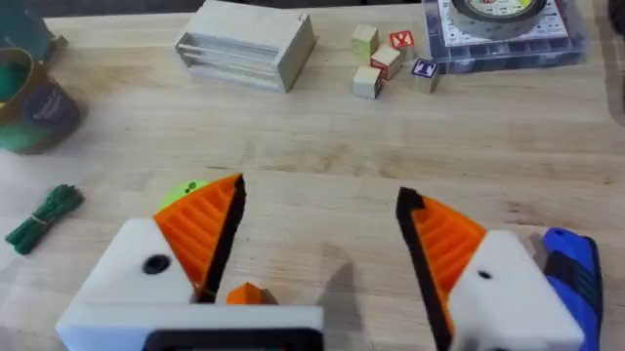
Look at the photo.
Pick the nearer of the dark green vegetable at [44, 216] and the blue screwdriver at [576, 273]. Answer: blue screwdriver
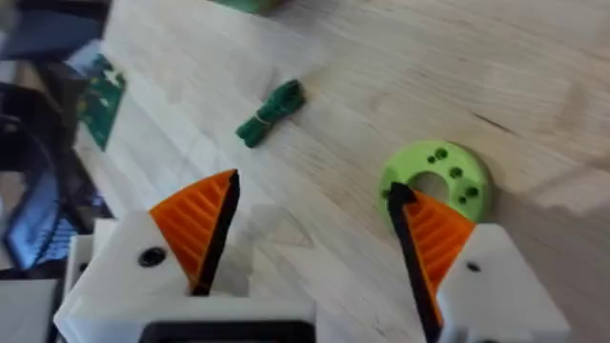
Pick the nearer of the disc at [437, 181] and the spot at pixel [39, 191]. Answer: disc at [437, 181]
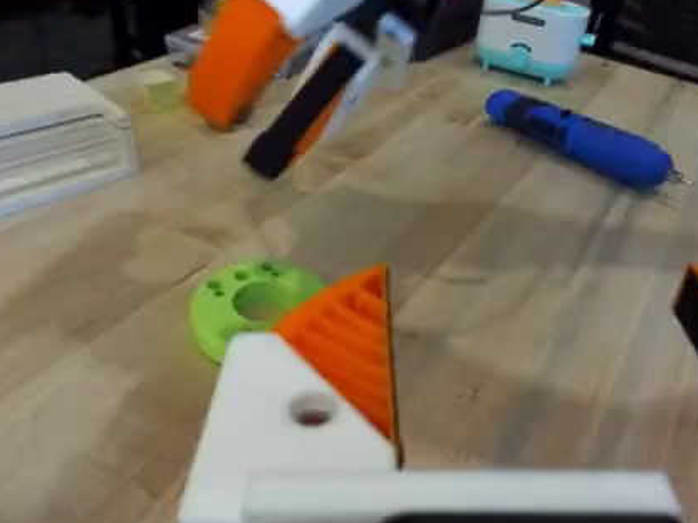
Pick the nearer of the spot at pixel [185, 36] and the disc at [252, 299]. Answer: disc at [252, 299]
